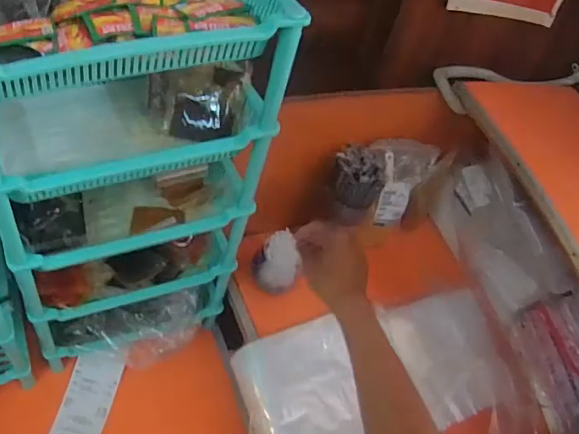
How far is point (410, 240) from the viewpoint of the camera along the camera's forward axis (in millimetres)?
1055

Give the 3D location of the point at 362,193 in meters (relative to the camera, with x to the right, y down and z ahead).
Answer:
(0.110, -0.037, 0.776)

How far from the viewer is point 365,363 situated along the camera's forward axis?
54.2 centimetres

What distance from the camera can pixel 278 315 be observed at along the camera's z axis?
2.731 ft

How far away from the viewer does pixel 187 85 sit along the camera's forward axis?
0.554 metres

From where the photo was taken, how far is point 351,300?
593 millimetres

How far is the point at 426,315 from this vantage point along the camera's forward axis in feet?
2.873

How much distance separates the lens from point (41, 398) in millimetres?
730

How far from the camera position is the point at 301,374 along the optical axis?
77.8 centimetres

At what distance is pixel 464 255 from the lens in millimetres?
1026
